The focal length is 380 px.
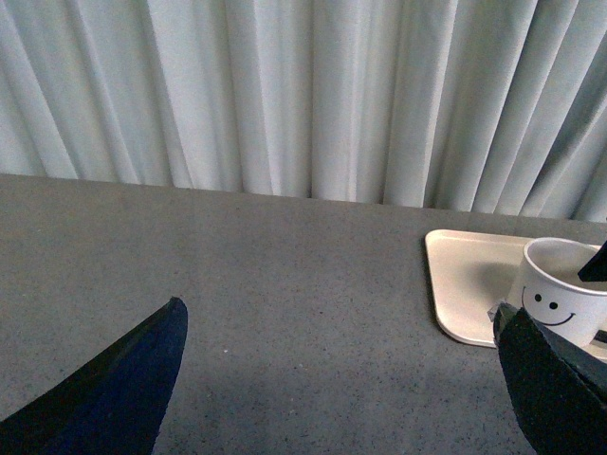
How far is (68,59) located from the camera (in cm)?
62.0

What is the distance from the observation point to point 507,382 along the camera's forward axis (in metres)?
0.093

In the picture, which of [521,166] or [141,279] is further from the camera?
[521,166]

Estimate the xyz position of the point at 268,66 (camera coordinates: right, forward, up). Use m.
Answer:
(-0.052, 0.574, 0.253)

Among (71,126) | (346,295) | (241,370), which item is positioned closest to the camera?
(241,370)

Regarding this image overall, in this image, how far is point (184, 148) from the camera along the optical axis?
65.6 centimetres

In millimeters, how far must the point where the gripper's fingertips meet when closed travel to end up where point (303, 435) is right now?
259

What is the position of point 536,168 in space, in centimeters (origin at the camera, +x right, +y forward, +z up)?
(36.8, 59.3, 10.3)

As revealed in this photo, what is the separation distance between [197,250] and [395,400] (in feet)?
1.113

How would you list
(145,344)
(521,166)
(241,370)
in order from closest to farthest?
(145,344), (241,370), (521,166)

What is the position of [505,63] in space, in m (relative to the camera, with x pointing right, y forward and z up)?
(0.272, 0.504, 0.227)

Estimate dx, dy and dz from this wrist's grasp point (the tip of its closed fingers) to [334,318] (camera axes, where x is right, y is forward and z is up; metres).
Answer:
(0.027, 0.330, -0.075)

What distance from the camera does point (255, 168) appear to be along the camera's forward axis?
26.46 inches

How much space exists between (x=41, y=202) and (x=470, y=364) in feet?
2.435

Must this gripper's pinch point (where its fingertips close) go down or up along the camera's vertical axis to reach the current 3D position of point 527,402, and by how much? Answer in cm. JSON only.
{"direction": "down", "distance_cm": 1.7}

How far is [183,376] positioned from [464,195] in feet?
1.714

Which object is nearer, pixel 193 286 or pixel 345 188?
pixel 193 286

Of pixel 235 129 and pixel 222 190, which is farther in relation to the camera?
pixel 222 190

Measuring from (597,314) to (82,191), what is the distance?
2.659 ft

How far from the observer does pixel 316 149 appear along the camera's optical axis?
646 millimetres

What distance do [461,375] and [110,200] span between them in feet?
2.107

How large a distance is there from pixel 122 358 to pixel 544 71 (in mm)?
607

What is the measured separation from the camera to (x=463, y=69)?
558mm

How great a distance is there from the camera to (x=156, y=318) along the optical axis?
0.088 meters

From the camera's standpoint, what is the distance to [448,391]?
1.148 feet

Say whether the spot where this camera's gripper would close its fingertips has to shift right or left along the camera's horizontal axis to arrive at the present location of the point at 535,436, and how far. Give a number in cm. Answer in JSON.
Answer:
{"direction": "right", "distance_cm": 4.3}

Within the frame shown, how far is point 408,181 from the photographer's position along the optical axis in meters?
0.646
